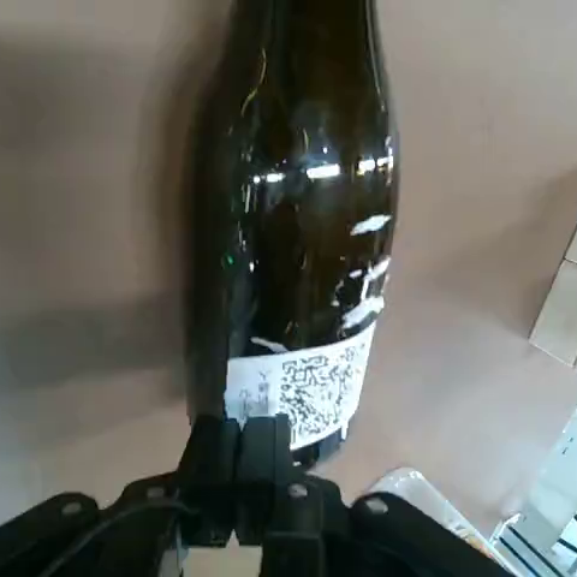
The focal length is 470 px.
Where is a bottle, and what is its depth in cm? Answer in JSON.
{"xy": [296, 167], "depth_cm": 14.7}
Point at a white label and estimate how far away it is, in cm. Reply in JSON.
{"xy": [311, 385], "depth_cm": 18.0}
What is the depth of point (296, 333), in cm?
16.6
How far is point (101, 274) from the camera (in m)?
0.205
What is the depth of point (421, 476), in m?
0.484
